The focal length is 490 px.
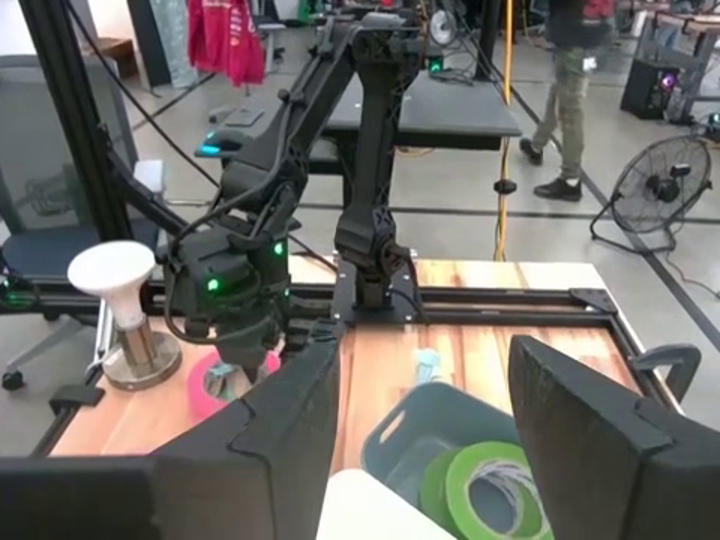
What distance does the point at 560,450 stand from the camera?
79mm

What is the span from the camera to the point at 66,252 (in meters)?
1.724

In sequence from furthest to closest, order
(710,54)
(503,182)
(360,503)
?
(710,54)
(503,182)
(360,503)

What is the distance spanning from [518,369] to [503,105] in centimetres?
129.9

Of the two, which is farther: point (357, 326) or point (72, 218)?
point (72, 218)

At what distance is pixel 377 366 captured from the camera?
67.1 centimetres

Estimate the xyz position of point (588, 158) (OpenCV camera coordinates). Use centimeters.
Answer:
(179.7, -87.7, 371.3)

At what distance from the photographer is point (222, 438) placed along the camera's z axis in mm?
62

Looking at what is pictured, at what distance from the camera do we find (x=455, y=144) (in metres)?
1.130

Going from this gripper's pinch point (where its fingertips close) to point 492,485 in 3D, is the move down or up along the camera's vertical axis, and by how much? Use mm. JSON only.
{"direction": "down", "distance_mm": 210}

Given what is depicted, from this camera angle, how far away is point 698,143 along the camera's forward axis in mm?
2332

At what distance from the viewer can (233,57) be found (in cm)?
343.1

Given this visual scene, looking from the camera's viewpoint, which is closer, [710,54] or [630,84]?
[710,54]

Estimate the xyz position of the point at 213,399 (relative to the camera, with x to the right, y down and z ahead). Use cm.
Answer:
(-17.8, 15.9, 60.0)

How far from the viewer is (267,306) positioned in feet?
1.729

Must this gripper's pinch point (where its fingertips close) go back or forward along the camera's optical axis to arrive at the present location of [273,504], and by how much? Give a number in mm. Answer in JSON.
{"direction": "back", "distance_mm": 49}

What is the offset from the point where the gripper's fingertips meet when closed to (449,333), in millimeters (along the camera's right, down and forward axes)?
(120, 77, 622)

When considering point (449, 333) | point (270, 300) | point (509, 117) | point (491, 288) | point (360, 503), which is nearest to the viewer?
point (360, 503)

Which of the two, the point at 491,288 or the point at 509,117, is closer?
the point at 491,288

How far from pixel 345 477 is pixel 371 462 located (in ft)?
0.159

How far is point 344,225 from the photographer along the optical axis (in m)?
0.673

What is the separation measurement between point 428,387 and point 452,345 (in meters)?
0.185

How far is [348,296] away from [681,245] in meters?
2.621

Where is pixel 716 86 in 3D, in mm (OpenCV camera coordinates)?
(3564, -1838, 4645)

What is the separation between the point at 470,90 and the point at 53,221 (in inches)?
61.58

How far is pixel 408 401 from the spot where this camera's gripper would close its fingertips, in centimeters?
43.6

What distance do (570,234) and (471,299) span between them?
7.338 feet
